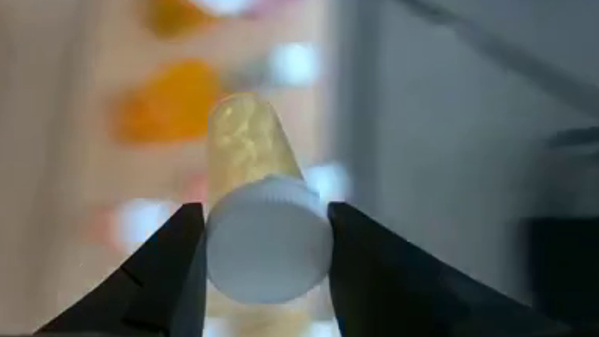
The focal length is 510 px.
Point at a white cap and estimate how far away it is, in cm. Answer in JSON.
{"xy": [269, 231], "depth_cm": 9.4}
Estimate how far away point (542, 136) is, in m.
2.719
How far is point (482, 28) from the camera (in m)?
2.528
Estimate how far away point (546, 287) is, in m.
2.265
